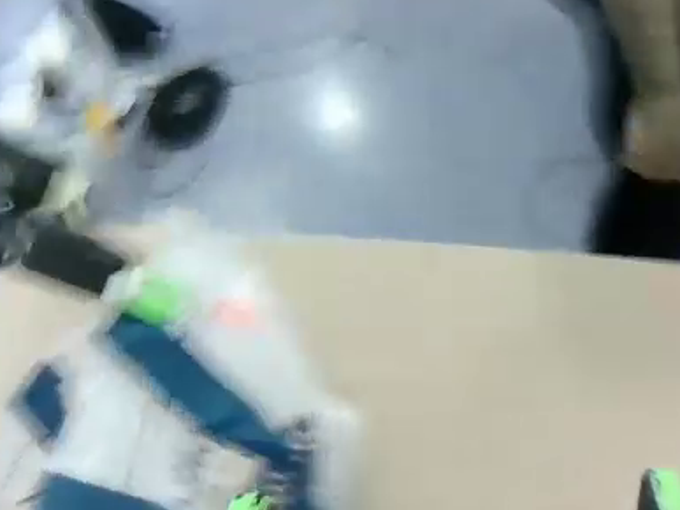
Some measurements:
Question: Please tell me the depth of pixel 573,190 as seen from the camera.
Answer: Pixel 573,190 sits about 1.653 m away.

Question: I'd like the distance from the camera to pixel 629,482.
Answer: Pixel 629,482 sits about 0.441 m away.

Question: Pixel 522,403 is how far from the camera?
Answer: Pixel 522,403 sits about 0.486 m away.

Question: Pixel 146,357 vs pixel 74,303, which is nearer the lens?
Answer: Pretty sure it's pixel 146,357.

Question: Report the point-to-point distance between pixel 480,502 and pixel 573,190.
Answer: 1.348 m

